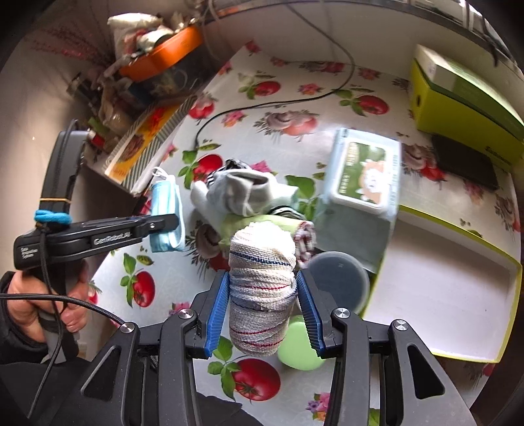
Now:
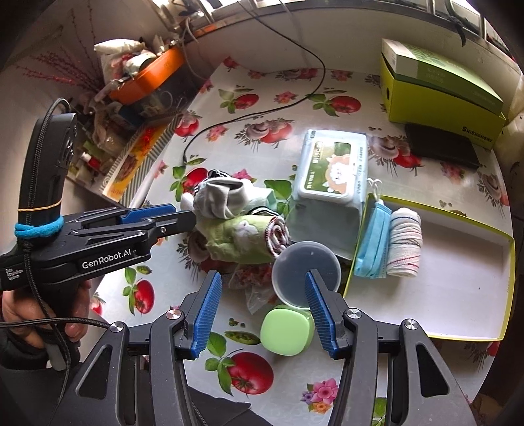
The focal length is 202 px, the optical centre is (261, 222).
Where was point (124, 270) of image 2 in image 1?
[124, 258]
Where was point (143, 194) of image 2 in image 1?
[148, 177]
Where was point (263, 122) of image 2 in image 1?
[285, 112]
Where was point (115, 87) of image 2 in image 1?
[126, 62]
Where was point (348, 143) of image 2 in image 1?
[383, 149]
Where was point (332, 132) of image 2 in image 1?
[365, 134]
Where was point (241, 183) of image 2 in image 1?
[266, 179]
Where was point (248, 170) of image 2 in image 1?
[268, 163]
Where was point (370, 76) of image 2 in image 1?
[398, 79]
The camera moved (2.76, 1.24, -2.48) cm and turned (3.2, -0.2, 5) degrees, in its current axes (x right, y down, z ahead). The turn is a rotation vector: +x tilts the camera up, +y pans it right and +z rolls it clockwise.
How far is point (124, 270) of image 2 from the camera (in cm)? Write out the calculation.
In image 1: (124, 258)
Lens distortion: too large to triangulate
Depth ≈ 36.8 cm
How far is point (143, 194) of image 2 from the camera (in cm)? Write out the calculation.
In image 1: (148, 177)
Lens distortion: too large to triangulate
Depth ≈ 46.8 cm
